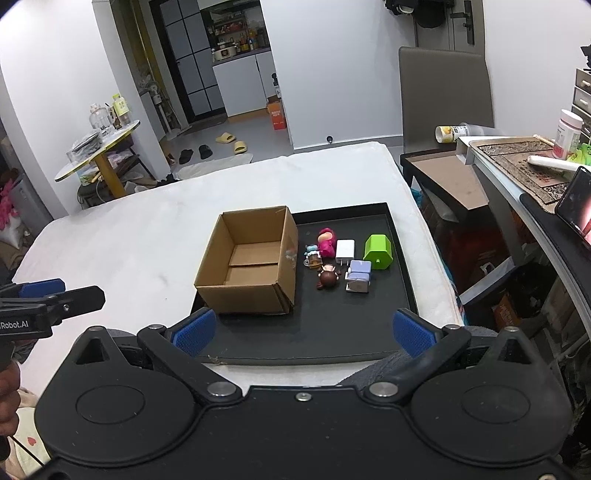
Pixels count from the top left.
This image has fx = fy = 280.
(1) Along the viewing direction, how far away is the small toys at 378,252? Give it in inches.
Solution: 17.9
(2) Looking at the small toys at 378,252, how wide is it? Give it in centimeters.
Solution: 5.1
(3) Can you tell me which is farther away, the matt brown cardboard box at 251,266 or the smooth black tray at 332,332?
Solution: matt brown cardboard box
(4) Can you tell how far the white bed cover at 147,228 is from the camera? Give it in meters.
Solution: 0.741
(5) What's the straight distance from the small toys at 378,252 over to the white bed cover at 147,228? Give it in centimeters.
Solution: 66.7
